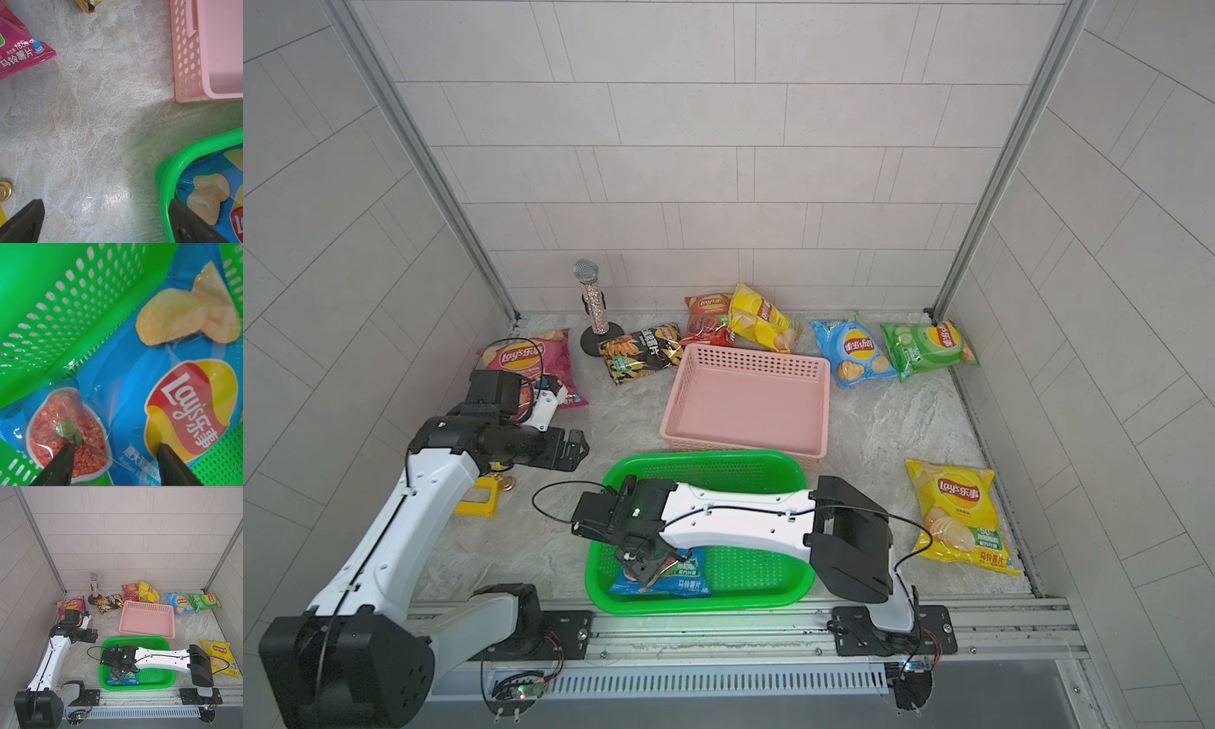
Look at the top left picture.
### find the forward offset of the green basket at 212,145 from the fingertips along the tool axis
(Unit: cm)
About 6.9 cm

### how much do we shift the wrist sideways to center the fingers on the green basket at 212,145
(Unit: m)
0.123 m right

